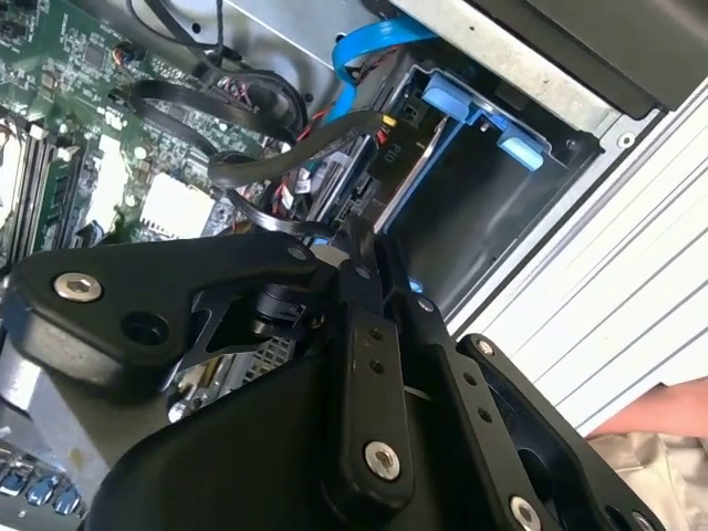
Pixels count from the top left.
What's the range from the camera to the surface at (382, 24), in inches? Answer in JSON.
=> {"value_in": 5.3}
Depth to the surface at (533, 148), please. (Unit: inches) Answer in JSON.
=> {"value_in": 5.9}
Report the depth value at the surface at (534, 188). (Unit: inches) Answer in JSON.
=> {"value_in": 6.9}
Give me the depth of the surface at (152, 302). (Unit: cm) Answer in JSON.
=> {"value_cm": 7.7}
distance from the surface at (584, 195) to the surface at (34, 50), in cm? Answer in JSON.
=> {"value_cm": 33.6}
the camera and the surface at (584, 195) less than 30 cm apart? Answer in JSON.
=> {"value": true}
